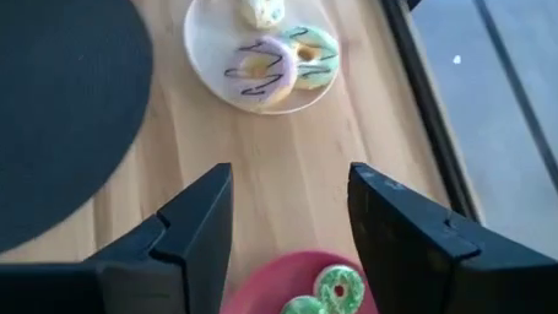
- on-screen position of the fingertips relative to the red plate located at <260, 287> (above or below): above
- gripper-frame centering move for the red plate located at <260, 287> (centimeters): left by 0.5, down by 24.7
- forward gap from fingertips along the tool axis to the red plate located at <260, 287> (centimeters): 21.2
